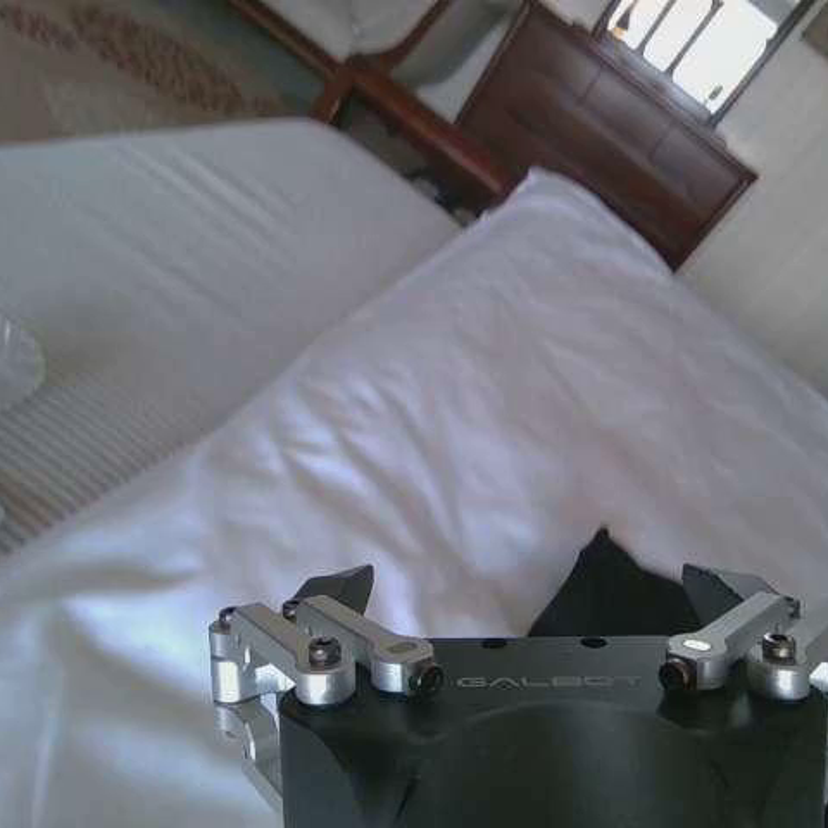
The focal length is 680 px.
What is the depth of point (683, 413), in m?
0.85
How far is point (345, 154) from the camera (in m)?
1.37
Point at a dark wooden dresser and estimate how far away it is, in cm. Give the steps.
Position in the image: (556, 104)
Opposite edges: (496, 55), (707, 230)
Apparent span = √((707 - 496)² + (230 - 55)²) = 274 px
Real span ≈ 110.4 cm
Depth = focal length × real span / apparent span = 680 × 110.4 / 274 = 274.0 cm
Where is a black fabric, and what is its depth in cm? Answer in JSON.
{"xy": [611, 595], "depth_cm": 47.9}
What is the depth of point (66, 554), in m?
0.33
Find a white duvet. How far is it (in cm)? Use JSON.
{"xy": [537, 392], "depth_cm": 66.5}
